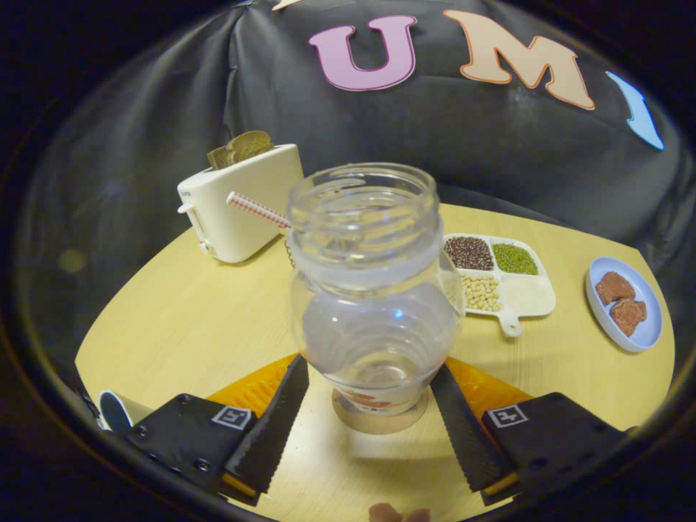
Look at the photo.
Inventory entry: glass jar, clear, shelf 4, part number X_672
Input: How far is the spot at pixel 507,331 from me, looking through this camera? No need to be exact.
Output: 7 in
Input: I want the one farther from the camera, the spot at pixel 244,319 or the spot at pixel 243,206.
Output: the spot at pixel 244,319
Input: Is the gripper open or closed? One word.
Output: Open
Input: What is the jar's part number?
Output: X_672
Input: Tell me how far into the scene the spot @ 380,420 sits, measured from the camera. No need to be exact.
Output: 6 in
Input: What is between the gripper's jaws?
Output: A clear glass jar is between the gripper's jaws.
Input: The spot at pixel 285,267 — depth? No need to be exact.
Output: 13 in
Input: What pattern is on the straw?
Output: Red and white pattern
